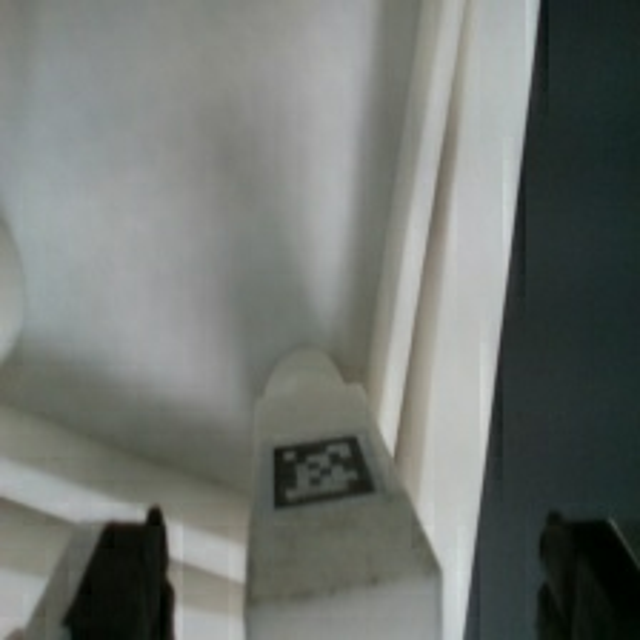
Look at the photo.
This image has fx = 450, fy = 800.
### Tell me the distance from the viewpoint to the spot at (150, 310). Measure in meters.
Roughly 0.159 meters.

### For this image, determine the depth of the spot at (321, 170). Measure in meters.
Roughly 0.162 meters.

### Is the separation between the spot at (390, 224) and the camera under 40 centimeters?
Yes.

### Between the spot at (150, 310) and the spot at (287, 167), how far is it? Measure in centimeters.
Roughly 5.6 centimeters.

